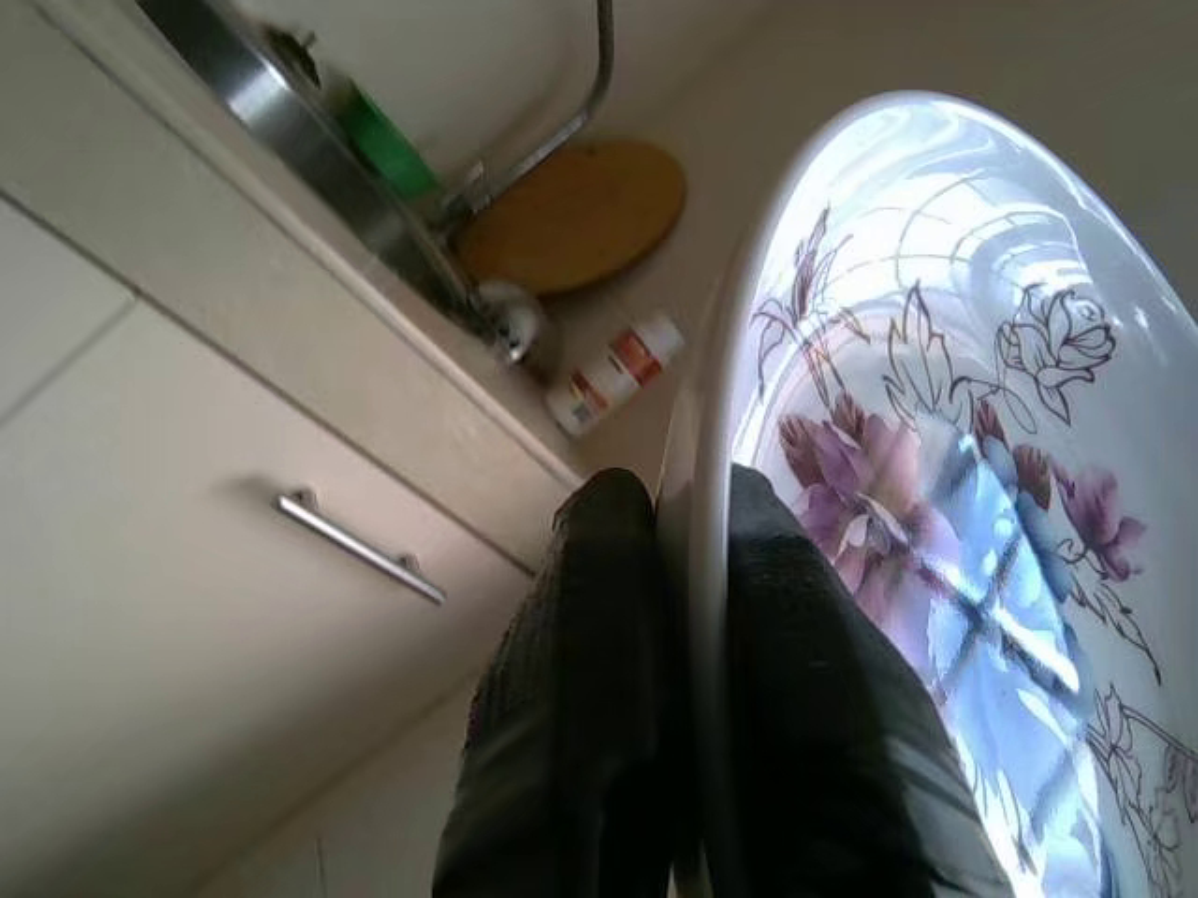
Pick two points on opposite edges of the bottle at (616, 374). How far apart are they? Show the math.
Actual size: about 4.6 cm
Opposite edges: (601, 355), (632, 395)
Size in the image = sqrt((632 - 601)^2 + (395 - 355)^2) = 51 px
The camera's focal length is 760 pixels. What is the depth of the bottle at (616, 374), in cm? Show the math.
Depth = focal length * actual size / size in the image = 760 * 4.6 / 51 = 68.5 cm
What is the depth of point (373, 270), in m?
0.45
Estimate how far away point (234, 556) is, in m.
0.49
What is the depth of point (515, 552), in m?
0.57
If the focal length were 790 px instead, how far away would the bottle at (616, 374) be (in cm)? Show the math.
Depth = focal length * actual size / size in the image = 790 * 4.6 / 51 = 71.3 cm
